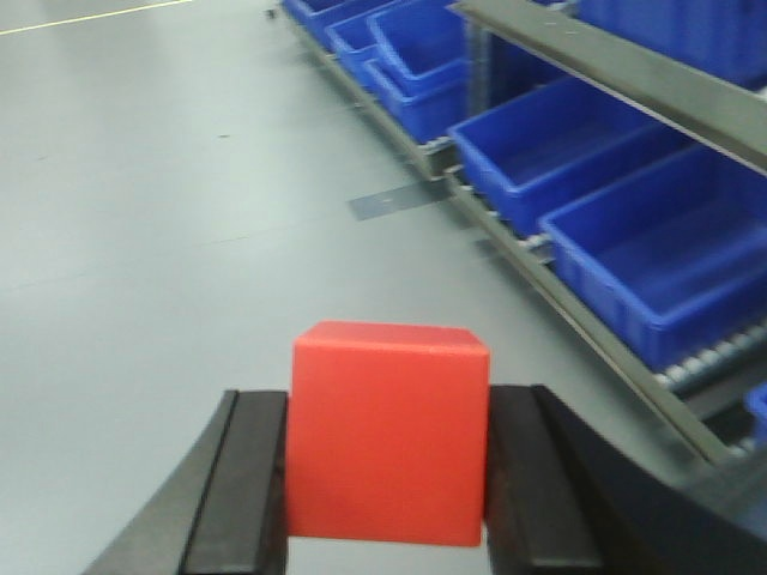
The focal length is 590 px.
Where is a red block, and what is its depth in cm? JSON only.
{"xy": [387, 413], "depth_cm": 10.5}
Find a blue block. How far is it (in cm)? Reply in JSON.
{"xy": [662, 250], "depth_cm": 132.1}
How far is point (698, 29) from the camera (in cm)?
94.1
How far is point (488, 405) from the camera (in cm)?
10.6
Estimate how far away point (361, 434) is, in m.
0.106
